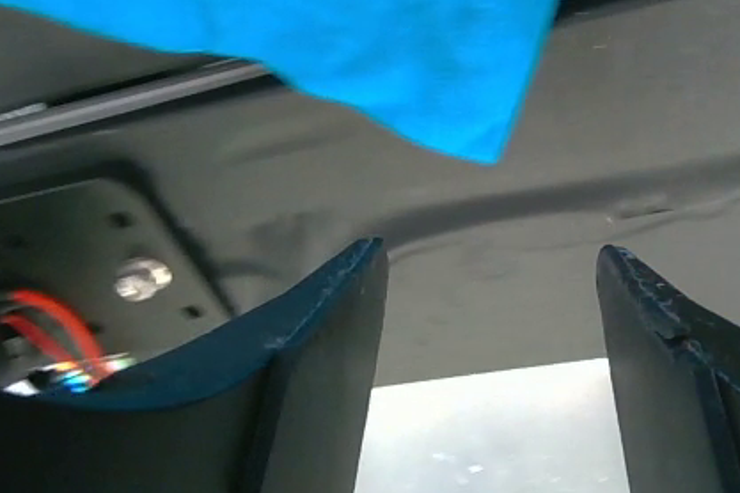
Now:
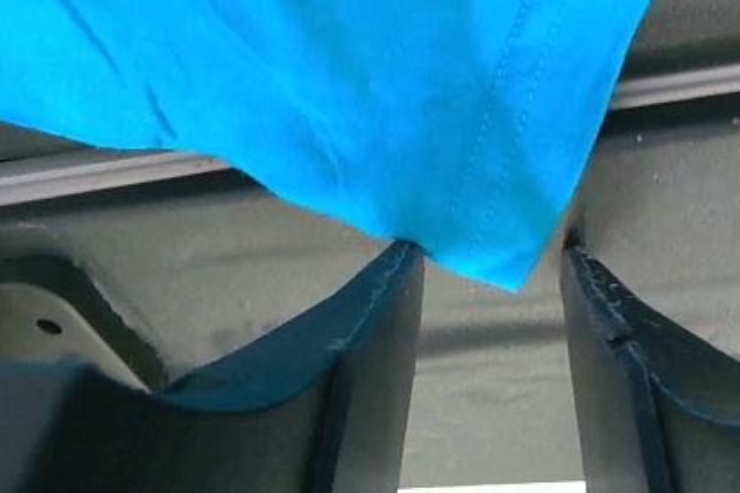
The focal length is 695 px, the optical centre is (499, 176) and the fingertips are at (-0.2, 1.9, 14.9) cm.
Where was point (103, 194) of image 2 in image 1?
[163, 108]
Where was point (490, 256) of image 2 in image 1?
[469, 132]
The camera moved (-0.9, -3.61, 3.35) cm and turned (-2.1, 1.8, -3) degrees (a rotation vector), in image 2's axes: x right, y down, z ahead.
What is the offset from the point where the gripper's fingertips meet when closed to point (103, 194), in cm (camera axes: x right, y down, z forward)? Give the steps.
Match in image 1: (163, 108)
Lens distortion: small
Corrected for the turn = (163, 108) rotated by (2.1, -1.8, 3) degrees = (139, 62)
Parallax in y = 62 - 194 = -132 px
Pixels from centre = 62 - 176 = -114 px
Depth = (focal length * move down - pixels from centre * move ahead) / parallax = (695 * (-3.61) - (-114) * 3.35) / (-132) = (-2508.95 - (-381.9)) / (-132) = -2127.05 / (-132) = 16.1 cm
Right of the camera = (x - centre x) * depth / focal length = (103 - 499) * 16.1 / 695 = -9.2 cm
Down from the camera = (y - centre y) * depth / focal length = (194 - 176) * 16.1 / 695 = 0.4 cm
Offset = (right, down, depth) - fingertips = (-9.2, 0.4, 16.1) - (-0.2, 1.9, 14.9) = (-9.0, -1.5, 1.2) cm
Between the fingers? no
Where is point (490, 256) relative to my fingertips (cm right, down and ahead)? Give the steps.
Match in image 1: (469, 132)
Lens distortion: small
Corrected for the turn = (469, 132) rotated by (2.1, -1.8, 3) degrees = (450, 104)
Parallax in y = 104 - 256 = -152 px
Pixels from centre = 104 - 176 = -72 px
Depth = (focal length * move down - pixels from centre * move ahead) / parallax = (695 * (-3.61) - (-72) * 3.35) / (-152) = (-2508.95 - (-241.2)) / (-152) = -2267.75 / (-152) = 14.9 cm
Right of the camera = (x - centre x) * depth / focal length = (490 - 499) * 14.9 / 695 = -0.2 cm
Down from the camera = (y - centre y) * depth / focal length = (256 - 176) * 14.9 / 695 = 1.7 cm
Offset = (right, down, depth) - fingertips = (-0.2, 1.7, 14.9) - (-0.2, 1.9, 14.9) = (0.0, -0.2, 0.0) cm
Between the fingers? yes
